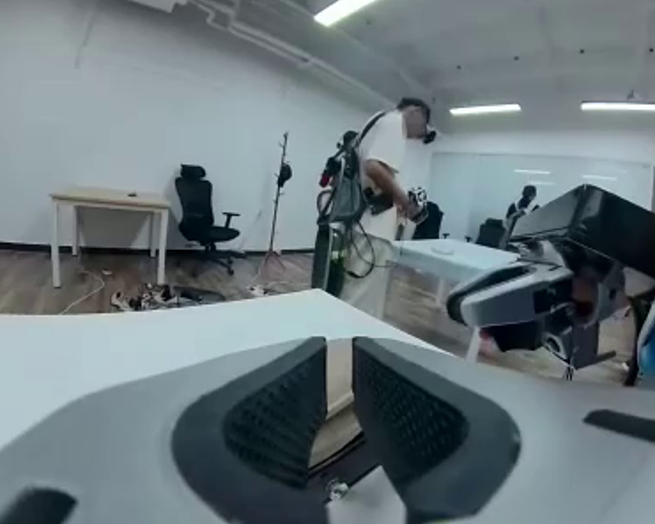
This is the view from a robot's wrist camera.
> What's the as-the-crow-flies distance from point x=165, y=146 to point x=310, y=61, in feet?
6.8
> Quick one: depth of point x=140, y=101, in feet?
7.5
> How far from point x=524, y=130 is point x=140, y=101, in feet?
20.2
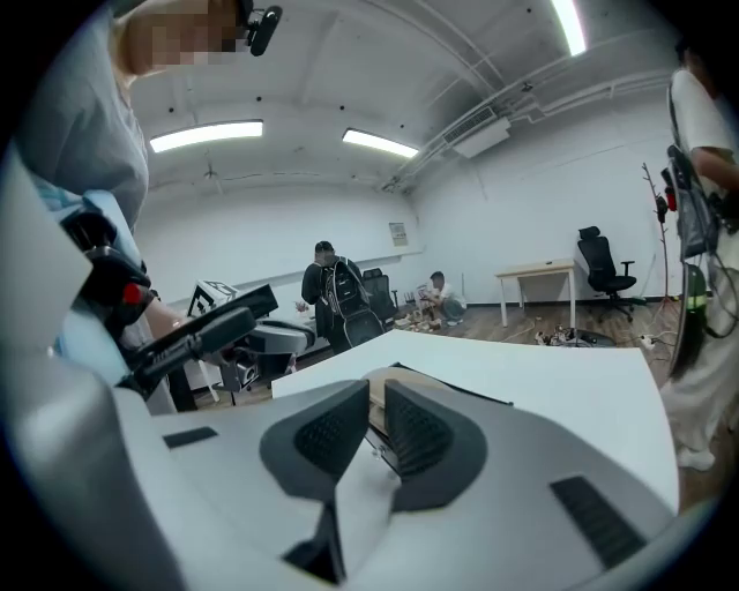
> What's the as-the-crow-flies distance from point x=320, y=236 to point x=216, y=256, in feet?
5.7
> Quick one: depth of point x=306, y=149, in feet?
7.0
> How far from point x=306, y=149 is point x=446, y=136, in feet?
7.0
